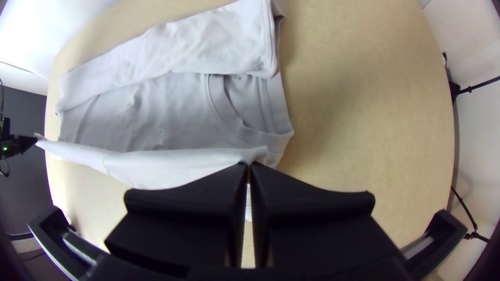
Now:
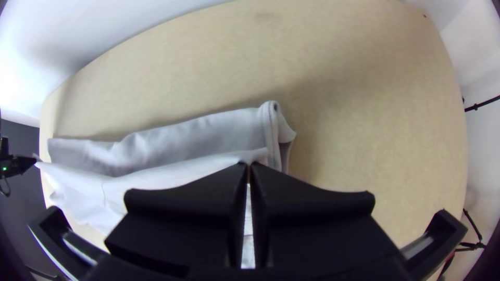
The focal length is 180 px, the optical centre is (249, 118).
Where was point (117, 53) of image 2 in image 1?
out of view
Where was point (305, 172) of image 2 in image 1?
[293, 39]
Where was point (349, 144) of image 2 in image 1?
[325, 26]
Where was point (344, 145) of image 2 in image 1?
[321, 26]
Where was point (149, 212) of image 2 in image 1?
on the gripper
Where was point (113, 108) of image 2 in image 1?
[144, 21]
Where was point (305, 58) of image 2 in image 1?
out of view
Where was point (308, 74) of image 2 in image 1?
out of view
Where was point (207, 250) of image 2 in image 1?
on the gripper
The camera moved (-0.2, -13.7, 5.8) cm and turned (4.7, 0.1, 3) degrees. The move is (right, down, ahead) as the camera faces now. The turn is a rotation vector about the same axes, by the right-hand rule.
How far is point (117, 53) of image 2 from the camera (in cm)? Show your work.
Same point in image 1: out of view, so can't triangulate
Depth by eye ≈ 23.5 cm
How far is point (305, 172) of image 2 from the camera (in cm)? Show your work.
Same point in image 1: (293, 39)
Lens distortion: too large to triangulate
Depth by eye ≈ 15.7 cm
